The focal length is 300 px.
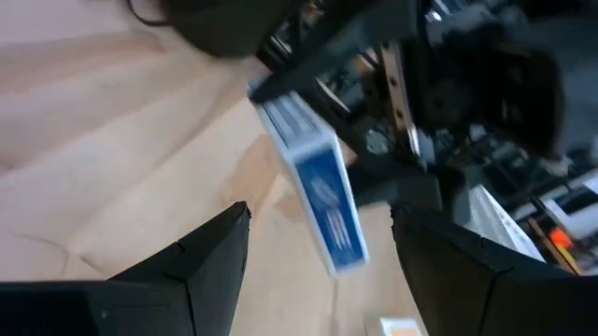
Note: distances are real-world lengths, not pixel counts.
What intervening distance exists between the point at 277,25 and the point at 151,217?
0.29 metres

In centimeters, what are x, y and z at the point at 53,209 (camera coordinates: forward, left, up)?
(16.1, 13.0, -2.3)

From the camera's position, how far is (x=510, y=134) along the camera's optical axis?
14.7 centimetres

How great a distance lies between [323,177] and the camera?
4.00 inches

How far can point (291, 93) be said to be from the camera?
13.3 cm

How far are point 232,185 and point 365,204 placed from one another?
0.470 ft

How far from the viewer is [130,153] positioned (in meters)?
0.22

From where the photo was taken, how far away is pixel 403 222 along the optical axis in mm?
96

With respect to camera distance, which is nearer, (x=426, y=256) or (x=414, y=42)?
(x=426, y=256)

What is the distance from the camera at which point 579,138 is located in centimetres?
12.4

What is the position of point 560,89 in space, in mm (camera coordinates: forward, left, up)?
(115, -100, 29)

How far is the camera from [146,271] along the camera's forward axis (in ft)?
0.20

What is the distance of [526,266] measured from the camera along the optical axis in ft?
0.20

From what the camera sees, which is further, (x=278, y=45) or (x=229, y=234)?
(x=278, y=45)

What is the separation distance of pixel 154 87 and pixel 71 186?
0.14 metres

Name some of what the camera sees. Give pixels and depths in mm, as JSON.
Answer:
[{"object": "box", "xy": [318, 190], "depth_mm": 104}]

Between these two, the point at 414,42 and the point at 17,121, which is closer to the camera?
the point at 414,42

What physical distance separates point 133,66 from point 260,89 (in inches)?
8.13
